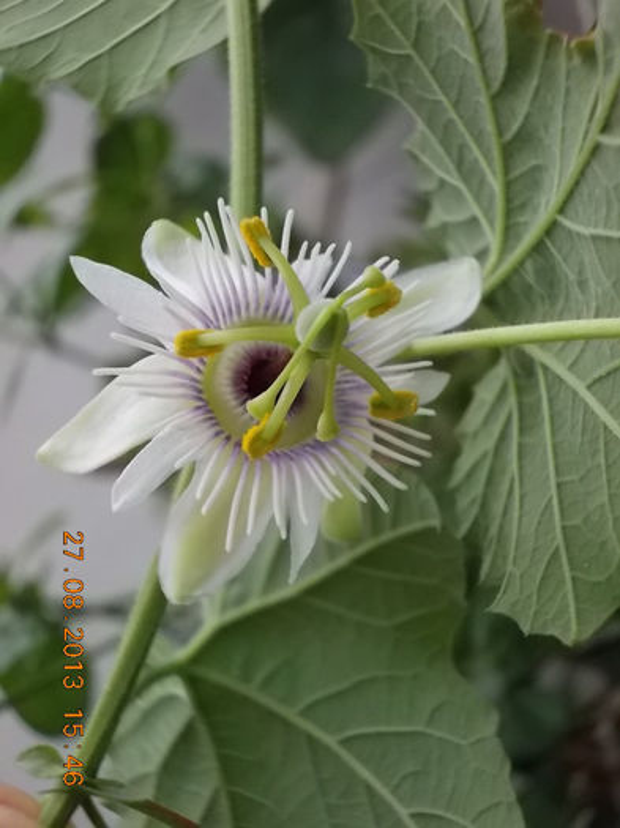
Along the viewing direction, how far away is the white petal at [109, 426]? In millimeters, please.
198
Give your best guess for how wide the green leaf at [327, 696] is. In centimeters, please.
6
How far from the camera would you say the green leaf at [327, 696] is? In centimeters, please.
24
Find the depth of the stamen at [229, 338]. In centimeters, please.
19
